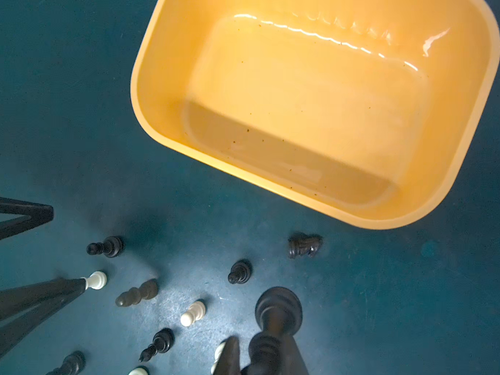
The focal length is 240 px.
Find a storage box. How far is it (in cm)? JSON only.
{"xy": [141, 94], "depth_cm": 19.9}
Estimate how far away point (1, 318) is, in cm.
14.1
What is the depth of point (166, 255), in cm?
25.9
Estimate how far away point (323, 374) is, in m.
0.23
